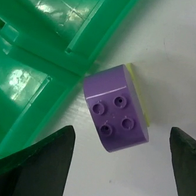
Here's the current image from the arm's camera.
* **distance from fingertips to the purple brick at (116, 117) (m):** 0.02
